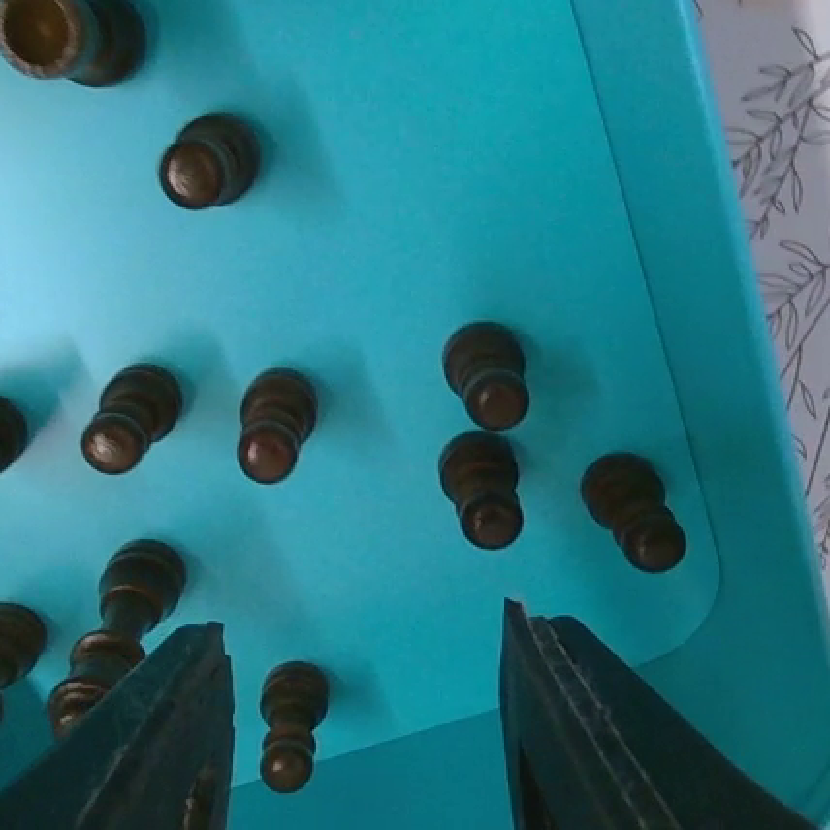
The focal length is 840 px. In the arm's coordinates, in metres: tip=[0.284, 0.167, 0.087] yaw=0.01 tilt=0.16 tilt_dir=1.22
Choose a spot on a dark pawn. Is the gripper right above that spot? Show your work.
Dark pawn: pixel (623, 495)
Spot straight below the gripper: (367, 427)
Offset right in the image ≈ 0.050 m
Offset up in the image ≈ -0.011 m
Image right, in the arm's axes = (cos(yaw), sin(yaw)) = (cos(0.01), sin(0.01)) = (1.000, 0.010)
Image up, in the arm's axes = (-sin(yaw), cos(yaw)) = (-0.010, 1.000)
Move = offset right · image right + offset up · image up = 0.050 · (1.000, 0.010) + (-0.011) · (-0.010, 1.000) = (0.050, -0.010) m
New position = tip + move = (0.284, 0.167) + (0.050, -0.010) = (0.334, 0.157) m
Length of the move = √(0.050² + (-0.010)²) = 0.051 m
Lined up (within 0.02 m)? 0.051 ≥ 0.02, so no
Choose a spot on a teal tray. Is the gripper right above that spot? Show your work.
Teal tray: pixel (446, 43)
Spot straight below the gripper: (367, 427)
Offset right in the image ≈ 0.015 m
Offset up in the image ≈ 0.073 m
Image right, in the arm's axes = (cos(yaw), sin(yaw)) = (cos(0.01), sin(0.01)) = (1.000, 0.010)
Image up, in the arm's axes = (-sin(yaw), cos(yaw)) = (-0.010, 1.000)
Move = offset right · image right + offset up · image up = 0.015 · (1.000, 0.010) + 0.073 · (-0.010, 1.000) = (0.014, 0.073) m
New position = tip + move = (0.284, 0.167) + (0.014, 0.073) = (0.298, 0.240) m
Length of the move = √(0.014² + 0.073²) = 0.074 m
Lined up (within 0.02 m)? 0.074 ≥ 0.02, so no
